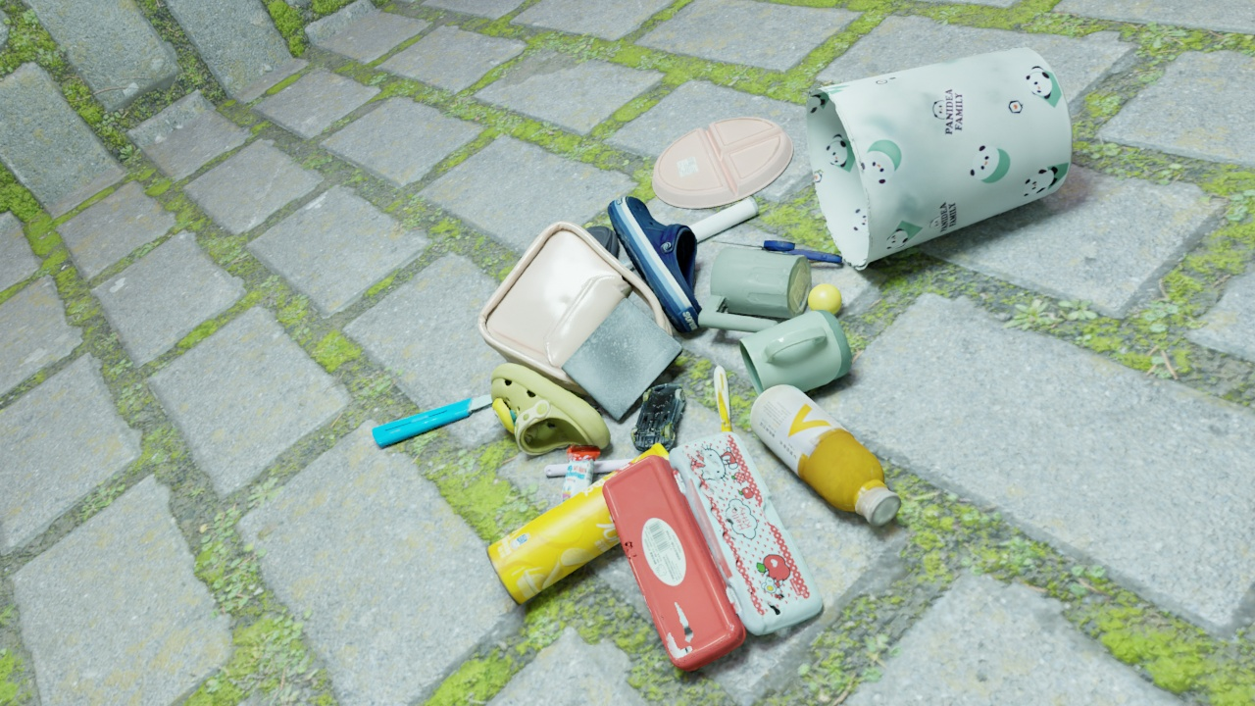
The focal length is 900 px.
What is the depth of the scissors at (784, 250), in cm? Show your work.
Edge pixels: (736, 243), (841, 264)
Physical size across the view ≈ 13.7 cm
Size in the image = √((841 - 736)² + (264 - 243)²) = 107 px
Distance from the camera = focal length × physical size / size in the image = 900 × 13.7 / 107 = 115.2 cm
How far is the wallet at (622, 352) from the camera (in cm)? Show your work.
Edge pixels: (656, 321), (589, 394)
Physical size across the view ≈ 12.1 cm
Size in the image = √((656 - 589)² + (394 - 321)²) = 99 px
Distance from the camera = focal length × physical size / size in the image = 900 × 12.1 / 99 = 110.0 cm
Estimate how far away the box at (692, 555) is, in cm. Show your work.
Edge pixels: (646, 458), (733, 650)
Physical size across the view ≈ 20.0 cm
Size in the image = √((733 - 646)² + (650 - 458)²) = 211 px
Distance from the camera = focal length × physical size / size in the image = 900 × 20.0 / 211 = 85.3 cm
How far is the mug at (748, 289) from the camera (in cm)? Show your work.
Edge pixels: (710, 286), (811, 286)
Physical size across the view ≈ 12.6 cm
Size in the image = 811 - 710 = 101 px
Distance from the camera = focal length × physical size / size in the image = 900 × 12.6 / 101 = 112.3 cm
